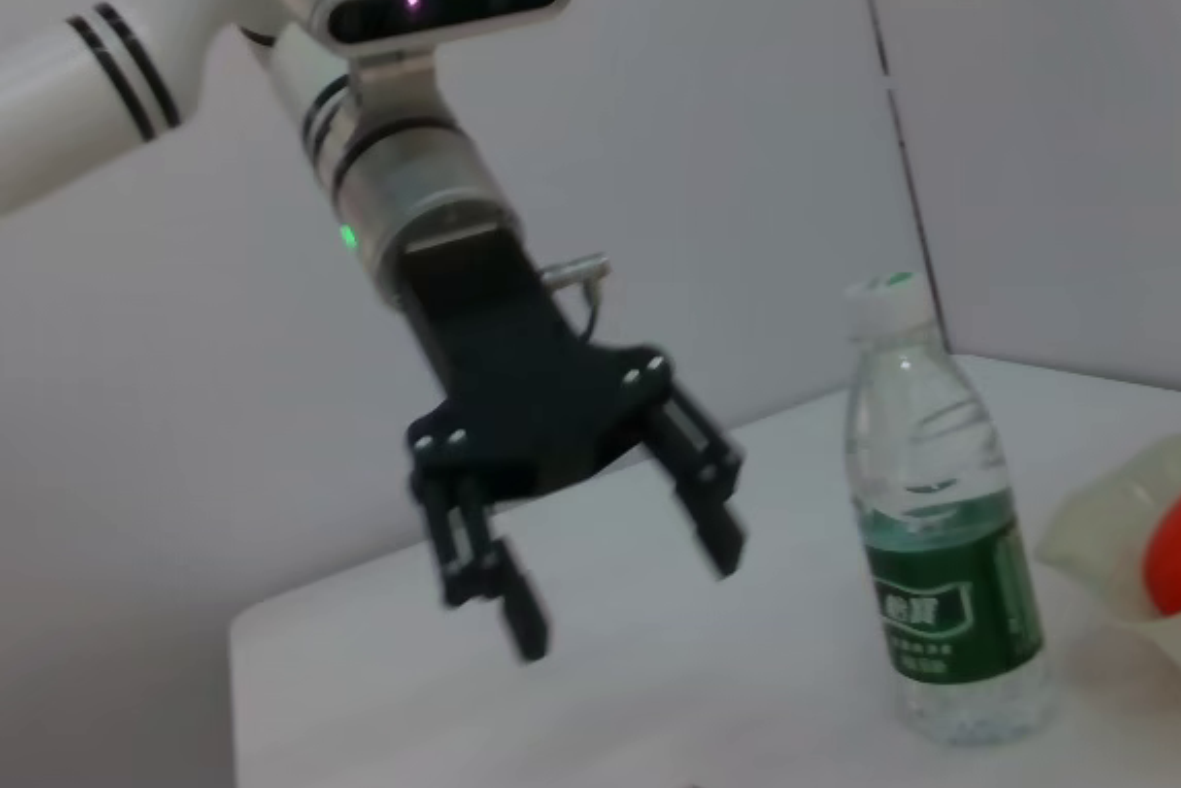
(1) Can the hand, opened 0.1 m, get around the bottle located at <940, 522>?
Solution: Yes.
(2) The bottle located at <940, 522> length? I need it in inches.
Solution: close to 6.9 in
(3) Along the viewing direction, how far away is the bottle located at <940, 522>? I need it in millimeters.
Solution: The bottle located at <940, 522> sits about 455 mm away.
